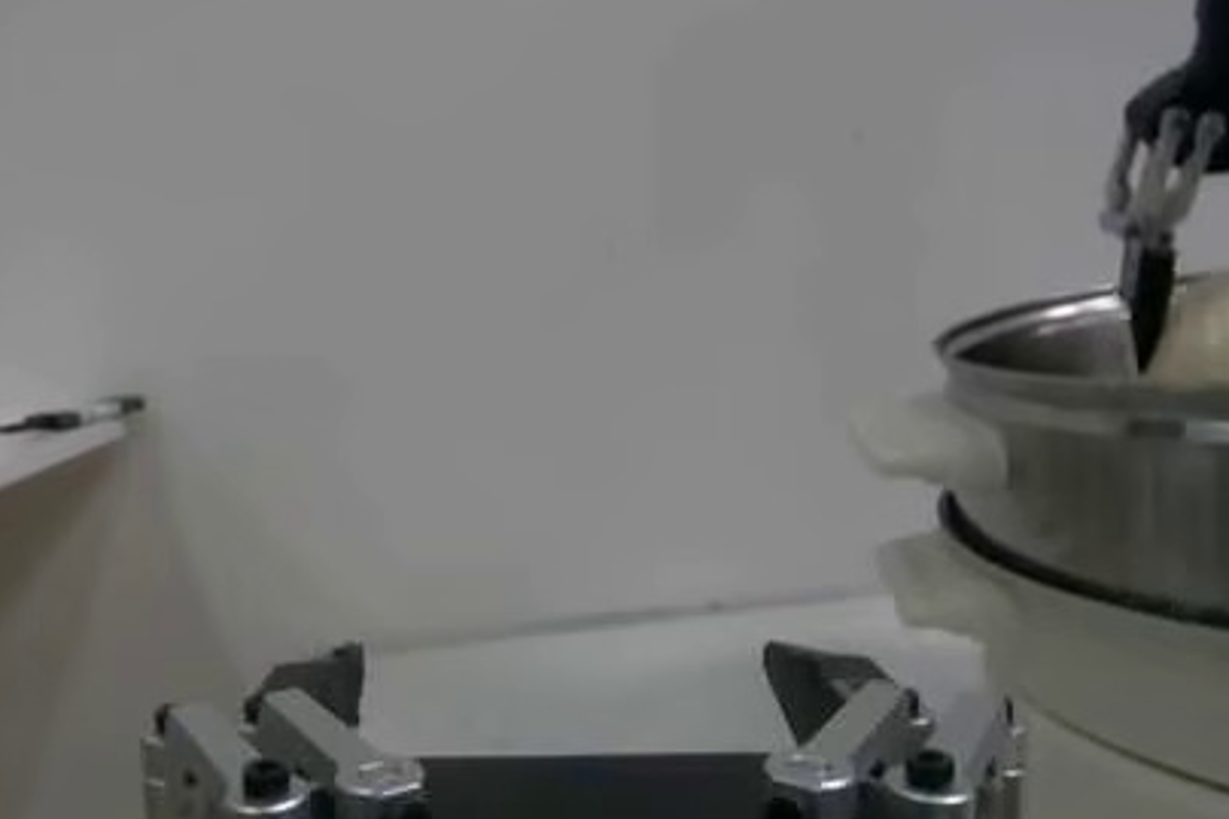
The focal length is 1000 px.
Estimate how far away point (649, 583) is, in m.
0.75
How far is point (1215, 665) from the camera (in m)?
0.29
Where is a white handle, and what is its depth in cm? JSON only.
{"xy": [920, 439], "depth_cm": 37.2}
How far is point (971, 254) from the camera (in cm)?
68.3
